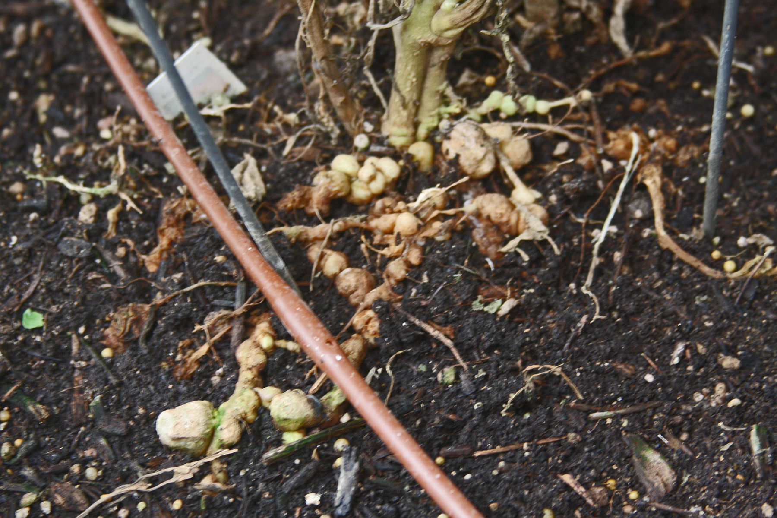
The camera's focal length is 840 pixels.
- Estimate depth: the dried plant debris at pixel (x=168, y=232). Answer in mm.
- Looks like 427mm.
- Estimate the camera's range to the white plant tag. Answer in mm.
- Close to 467mm.
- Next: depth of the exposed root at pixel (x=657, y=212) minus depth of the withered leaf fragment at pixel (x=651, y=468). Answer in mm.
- Roughly 59mm farther from the camera.
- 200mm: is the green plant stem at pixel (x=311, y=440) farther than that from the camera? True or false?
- True
